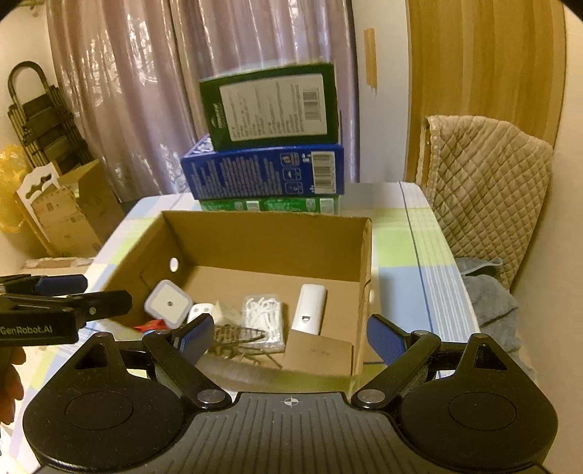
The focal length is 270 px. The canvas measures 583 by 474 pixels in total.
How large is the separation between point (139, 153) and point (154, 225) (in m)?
1.455

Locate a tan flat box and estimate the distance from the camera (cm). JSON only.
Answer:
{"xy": [317, 354], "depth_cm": 33.0}

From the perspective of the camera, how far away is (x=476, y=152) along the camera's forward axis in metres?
0.493

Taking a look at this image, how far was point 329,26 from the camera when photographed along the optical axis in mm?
971

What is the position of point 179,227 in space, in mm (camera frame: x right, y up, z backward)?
(-190, 43, -437)

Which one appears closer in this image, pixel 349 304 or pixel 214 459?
pixel 214 459

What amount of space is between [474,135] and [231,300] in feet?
2.035

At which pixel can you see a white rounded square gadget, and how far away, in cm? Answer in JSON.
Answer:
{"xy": [168, 305], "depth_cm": 39.1}

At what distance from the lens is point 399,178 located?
0.670m

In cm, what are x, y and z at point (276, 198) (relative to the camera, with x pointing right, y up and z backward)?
(-2.4, 9.3, -47.0)

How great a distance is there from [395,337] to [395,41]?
27.67 inches

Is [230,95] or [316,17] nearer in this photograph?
[230,95]

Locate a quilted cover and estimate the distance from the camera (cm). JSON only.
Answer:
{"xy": [488, 175], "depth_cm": 51.5}

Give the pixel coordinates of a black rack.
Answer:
[44,128]

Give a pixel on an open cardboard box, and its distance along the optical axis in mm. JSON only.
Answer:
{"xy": [270, 241], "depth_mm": 409}

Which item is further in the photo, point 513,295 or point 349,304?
point 513,295

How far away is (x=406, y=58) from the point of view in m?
0.448

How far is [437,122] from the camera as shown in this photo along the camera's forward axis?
0.474 meters

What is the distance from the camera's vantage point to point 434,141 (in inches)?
19.33

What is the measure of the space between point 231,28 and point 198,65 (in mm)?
259

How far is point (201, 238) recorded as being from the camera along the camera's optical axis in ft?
1.452

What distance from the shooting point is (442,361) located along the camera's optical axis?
3.17 inches
